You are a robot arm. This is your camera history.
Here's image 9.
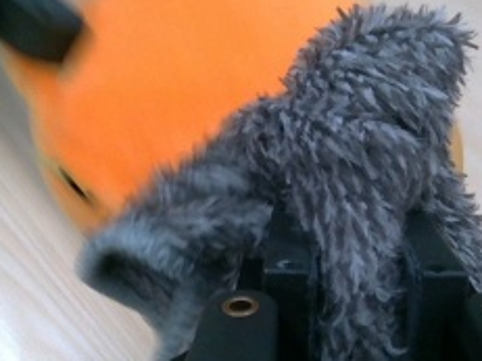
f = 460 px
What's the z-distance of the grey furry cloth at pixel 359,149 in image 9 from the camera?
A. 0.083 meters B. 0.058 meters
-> A.
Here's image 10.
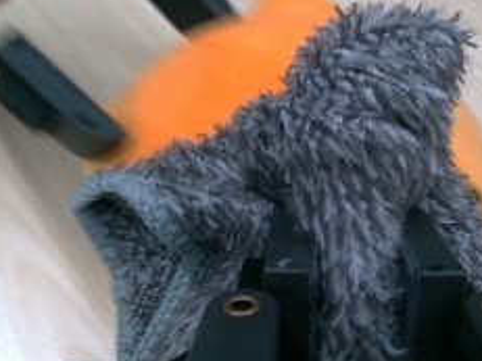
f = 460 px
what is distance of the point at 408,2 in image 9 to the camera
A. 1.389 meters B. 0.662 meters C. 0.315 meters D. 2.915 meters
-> C.
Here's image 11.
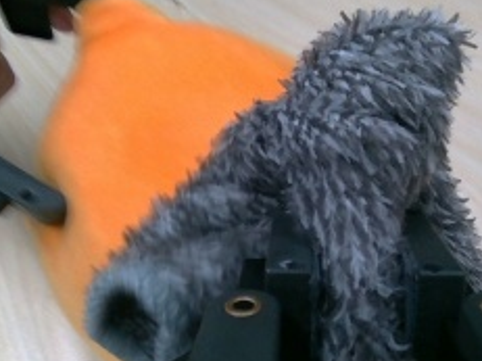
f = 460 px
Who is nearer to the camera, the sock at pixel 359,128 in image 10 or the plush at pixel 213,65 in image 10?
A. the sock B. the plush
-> A.
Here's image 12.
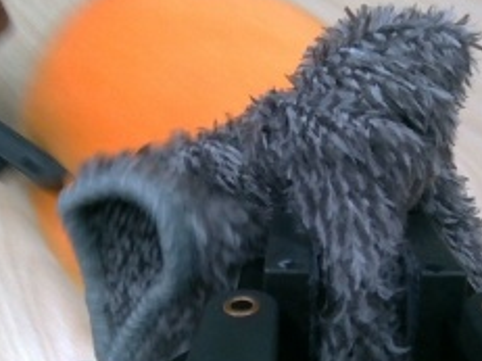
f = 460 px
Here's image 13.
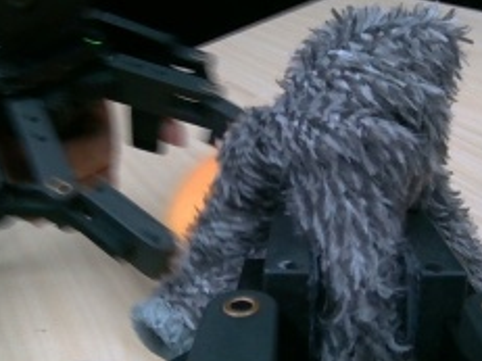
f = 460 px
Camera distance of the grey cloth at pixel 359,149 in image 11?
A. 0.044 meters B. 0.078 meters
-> B.
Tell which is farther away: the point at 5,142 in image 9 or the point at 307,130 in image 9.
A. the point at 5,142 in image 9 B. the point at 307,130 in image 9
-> A.
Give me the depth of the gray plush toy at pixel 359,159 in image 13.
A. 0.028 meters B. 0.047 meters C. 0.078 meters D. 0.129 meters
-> C.
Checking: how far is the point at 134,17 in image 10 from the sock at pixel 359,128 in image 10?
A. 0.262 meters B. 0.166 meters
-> A.
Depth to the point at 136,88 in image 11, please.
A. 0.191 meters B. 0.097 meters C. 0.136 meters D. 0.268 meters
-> C.
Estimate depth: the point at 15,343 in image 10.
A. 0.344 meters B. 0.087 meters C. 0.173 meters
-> C.
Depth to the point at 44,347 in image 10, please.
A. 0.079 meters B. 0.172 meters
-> B.
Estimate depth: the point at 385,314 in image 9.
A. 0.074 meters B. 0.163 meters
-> A.
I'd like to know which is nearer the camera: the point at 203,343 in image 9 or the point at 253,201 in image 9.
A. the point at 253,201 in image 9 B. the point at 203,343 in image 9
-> B.
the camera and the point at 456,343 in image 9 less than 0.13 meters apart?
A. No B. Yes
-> B.
